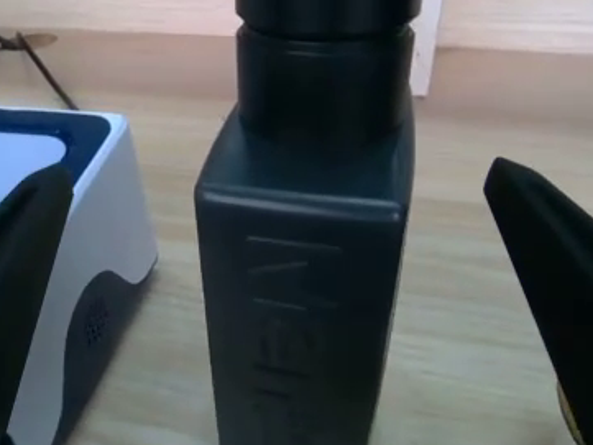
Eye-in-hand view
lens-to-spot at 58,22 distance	45.9 cm
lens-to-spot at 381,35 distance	8.0 cm
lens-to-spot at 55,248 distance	10.3 cm
